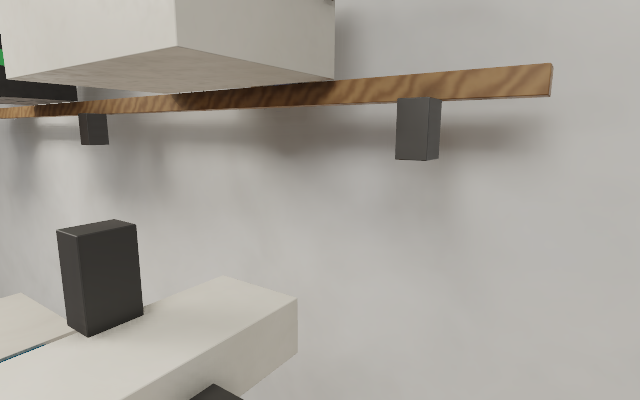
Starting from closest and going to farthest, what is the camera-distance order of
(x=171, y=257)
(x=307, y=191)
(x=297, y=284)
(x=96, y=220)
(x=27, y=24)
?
(x=27, y=24), (x=307, y=191), (x=297, y=284), (x=171, y=257), (x=96, y=220)

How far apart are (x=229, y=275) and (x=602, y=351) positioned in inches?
42.68

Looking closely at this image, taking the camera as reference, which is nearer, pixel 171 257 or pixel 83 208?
pixel 171 257

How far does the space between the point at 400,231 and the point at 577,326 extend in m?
0.417

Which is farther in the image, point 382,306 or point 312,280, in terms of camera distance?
point 312,280

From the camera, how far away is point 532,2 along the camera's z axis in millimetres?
754

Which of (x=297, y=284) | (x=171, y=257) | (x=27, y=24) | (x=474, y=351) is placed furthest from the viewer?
(x=171, y=257)

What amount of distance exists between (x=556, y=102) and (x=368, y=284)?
2.029 ft

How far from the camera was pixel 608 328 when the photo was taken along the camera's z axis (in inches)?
29.95

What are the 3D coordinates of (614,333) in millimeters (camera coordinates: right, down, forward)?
(579, 263, 756)

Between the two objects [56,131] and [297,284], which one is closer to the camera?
[297,284]

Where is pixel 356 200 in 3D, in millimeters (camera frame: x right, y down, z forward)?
(99, 1, 1043)

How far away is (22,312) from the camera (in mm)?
1523

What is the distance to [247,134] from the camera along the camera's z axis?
4.054 ft

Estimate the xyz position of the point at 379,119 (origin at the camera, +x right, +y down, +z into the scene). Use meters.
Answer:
(0.150, -0.203, 0.971)

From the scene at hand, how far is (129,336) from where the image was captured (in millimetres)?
514

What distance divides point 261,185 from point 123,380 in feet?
2.777

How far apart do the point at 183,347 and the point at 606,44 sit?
2.840 ft

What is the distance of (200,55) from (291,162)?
602mm

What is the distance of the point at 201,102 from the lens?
3.561ft

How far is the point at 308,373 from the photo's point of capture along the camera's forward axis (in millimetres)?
1235

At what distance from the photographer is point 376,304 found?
1.055 metres

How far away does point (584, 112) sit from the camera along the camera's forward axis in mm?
733
